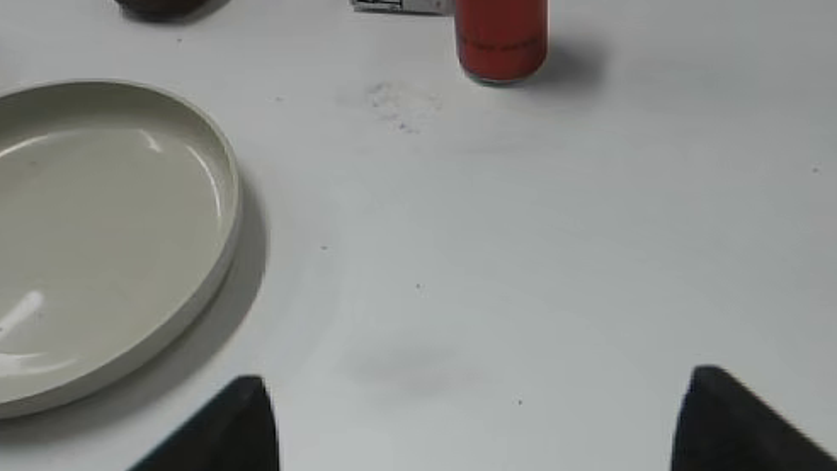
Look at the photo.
[INFO] the plate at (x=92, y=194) side-to-side offset from the gripper axis (mm; use signs: + is right): -202
[INFO] the plate forward separation from the fingertips along the approach axis (mm): 335
